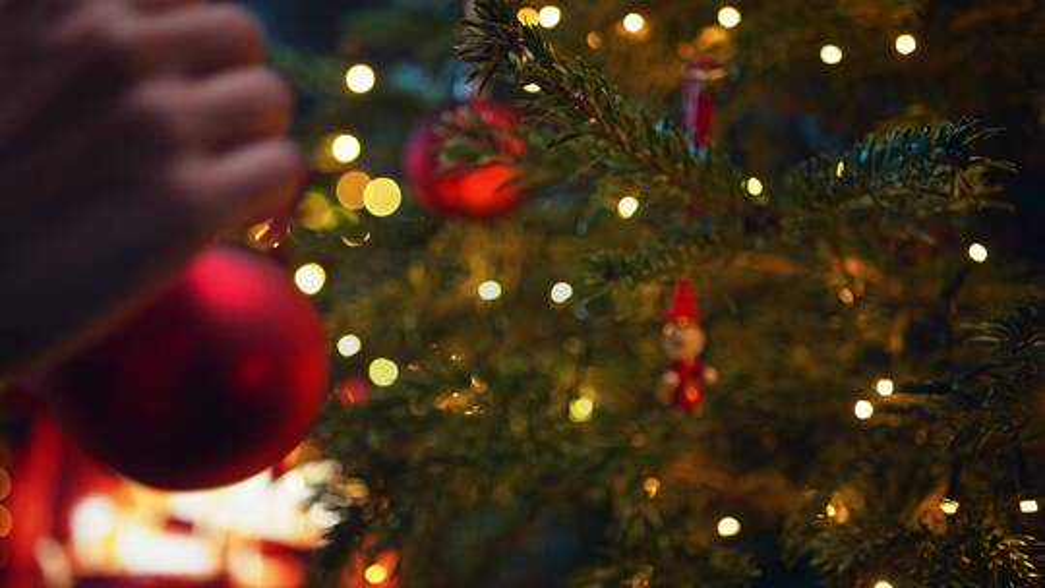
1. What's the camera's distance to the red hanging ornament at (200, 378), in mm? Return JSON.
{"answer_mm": 545}
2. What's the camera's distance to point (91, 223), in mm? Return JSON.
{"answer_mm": 487}
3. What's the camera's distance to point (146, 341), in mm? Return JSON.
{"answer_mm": 544}
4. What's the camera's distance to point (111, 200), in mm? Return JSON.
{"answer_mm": 488}
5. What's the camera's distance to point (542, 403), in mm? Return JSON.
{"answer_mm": 732}
